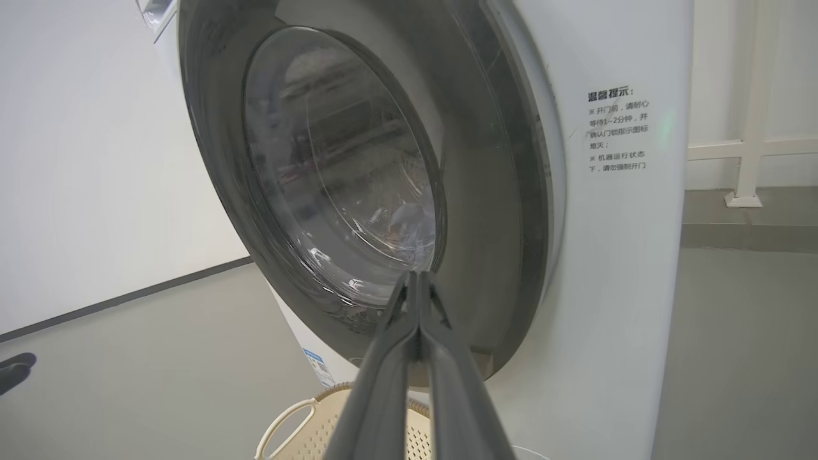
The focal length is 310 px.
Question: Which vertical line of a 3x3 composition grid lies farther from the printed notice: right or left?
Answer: left

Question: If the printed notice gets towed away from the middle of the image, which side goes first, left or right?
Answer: right

